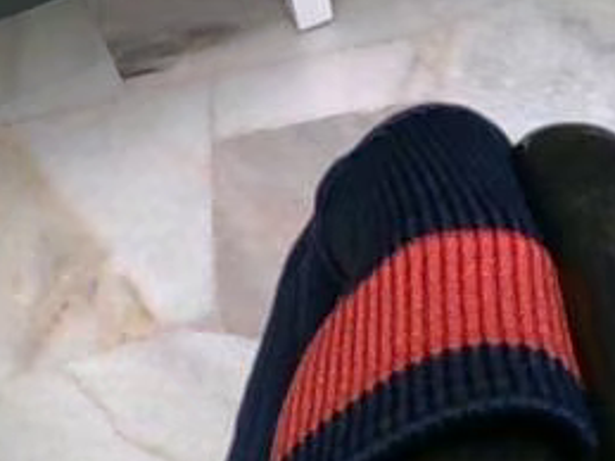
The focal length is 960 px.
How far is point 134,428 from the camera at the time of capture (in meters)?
0.75

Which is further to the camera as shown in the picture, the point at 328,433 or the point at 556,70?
the point at 556,70

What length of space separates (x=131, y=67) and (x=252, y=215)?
21.4 cm

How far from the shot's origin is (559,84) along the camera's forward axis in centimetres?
84.1

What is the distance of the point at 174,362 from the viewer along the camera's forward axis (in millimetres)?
774

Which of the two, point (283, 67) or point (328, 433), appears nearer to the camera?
point (328, 433)

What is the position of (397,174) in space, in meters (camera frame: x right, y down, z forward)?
(0.007, -0.004, 0.073)

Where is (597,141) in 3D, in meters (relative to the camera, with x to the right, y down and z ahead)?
(0.024, -0.008, 0.080)

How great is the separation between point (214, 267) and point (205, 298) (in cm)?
2.8

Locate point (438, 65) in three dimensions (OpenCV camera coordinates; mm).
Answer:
(121, -151, 873)

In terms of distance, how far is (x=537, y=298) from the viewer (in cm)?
6.2

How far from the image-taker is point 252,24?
3.064ft

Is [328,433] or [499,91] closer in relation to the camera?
[328,433]

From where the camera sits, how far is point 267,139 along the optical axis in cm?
86.5

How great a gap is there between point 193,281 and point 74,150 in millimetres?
186

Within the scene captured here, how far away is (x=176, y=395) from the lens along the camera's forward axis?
0.76m

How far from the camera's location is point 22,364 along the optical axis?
79.6 cm

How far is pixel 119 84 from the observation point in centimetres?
92.3

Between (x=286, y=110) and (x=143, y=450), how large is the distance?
1.064 feet

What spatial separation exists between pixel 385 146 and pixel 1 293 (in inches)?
31.50

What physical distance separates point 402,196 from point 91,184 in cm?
82.8
